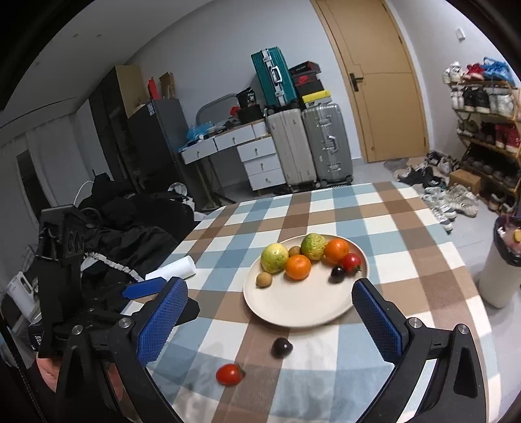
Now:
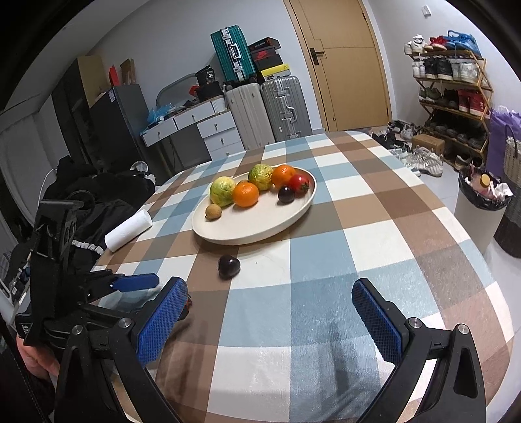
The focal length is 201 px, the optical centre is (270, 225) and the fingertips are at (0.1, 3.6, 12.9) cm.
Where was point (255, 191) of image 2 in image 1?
[307, 265]
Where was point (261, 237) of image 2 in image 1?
[312, 323]
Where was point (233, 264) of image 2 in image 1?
[287, 349]
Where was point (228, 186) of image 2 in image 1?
[281, 256]
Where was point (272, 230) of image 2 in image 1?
[323, 317]
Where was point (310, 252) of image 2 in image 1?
[356, 339]
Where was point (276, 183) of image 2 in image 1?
[329, 258]
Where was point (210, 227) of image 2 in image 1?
[262, 298]
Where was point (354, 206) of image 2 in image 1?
[400, 293]
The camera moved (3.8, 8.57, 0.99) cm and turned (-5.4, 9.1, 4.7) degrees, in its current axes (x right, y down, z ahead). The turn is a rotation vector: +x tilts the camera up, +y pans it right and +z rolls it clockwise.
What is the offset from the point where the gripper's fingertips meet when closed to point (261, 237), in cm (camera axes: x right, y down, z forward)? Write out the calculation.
In image 1: (312, 323)
Lens distortion: too large to triangulate
Depth by eye ≈ 22.8 cm
Right of the camera = (x - centre x) · depth / focal length = (261 - 270) · 22.8 / 201 = -1.0 cm
Down from the camera = (y - centre y) · depth / focal length = (237 - 225) · 22.8 / 201 = 1.4 cm
Offset = (right, down, depth) - fingertips = (-1.0, 1.4, 22.8) - (0.1, 3.6, 12.9) = (-1.1, -2.2, 9.9) cm
Between the fingers? no
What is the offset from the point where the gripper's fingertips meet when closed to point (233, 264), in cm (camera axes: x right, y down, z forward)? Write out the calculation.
In image 1: (287, 349)
Lens distortion: too large to triangulate
Depth by eye ≈ 21.0 cm
Right of the camera ≈ -4.0 cm
Down from the camera ≈ 4.3 cm
Offset = (right, down, depth) - fingertips = (-4.0, 4.3, 21.0) - (0.1, 3.6, 12.9) = (-4.1, 0.7, 8.1) cm
Between the fingers? no
